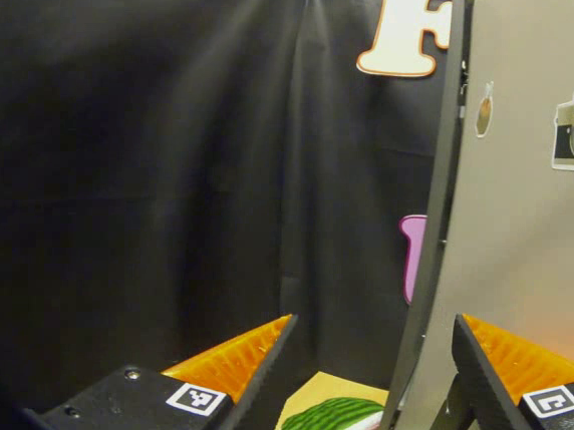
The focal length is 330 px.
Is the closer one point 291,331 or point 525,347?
point 525,347

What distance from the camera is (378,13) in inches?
26.95

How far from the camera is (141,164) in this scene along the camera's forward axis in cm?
48.1

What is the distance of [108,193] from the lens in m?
0.434

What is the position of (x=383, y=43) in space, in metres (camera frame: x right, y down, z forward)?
(0.218, -0.489, 0.670)

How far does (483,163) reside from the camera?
22.9 cm

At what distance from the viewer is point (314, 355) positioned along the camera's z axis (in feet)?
3.147

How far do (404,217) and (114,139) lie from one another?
2.123 ft

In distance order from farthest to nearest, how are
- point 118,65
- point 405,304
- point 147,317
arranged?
point 405,304 > point 147,317 > point 118,65

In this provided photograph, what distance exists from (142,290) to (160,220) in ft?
0.450

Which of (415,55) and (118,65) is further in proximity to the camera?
(415,55)

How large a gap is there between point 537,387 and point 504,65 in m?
0.255

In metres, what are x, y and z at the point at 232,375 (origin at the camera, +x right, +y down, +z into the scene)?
(-0.023, 0.063, 0.098)

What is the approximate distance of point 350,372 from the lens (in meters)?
0.897

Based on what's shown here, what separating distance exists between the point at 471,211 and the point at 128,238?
0.476 meters

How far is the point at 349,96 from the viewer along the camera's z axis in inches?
30.55

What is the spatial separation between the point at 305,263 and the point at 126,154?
1.949 feet

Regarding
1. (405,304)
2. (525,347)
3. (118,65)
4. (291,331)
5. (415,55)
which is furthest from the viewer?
(405,304)

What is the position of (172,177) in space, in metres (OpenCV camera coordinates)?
(-0.206, -0.067, 0.540)

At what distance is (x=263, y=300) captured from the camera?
80.3 centimetres

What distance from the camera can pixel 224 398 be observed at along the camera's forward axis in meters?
0.078

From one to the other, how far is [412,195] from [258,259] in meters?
0.413

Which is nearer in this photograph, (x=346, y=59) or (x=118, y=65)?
(x=118, y=65)
